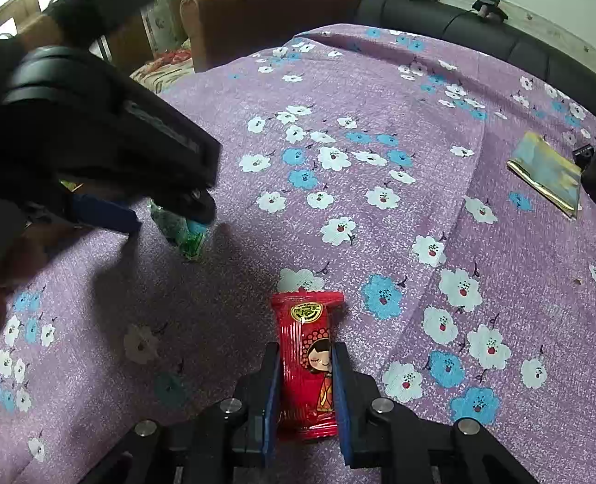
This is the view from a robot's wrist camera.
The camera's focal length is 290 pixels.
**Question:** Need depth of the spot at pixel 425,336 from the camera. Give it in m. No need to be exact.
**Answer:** 0.12m

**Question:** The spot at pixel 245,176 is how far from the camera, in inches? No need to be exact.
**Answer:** 8in

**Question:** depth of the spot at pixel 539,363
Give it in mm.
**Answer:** 103mm

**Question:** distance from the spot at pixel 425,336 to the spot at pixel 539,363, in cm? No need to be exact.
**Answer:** 8cm

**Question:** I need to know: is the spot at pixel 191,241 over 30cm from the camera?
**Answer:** Nope

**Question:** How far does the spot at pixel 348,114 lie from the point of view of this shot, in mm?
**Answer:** 250mm

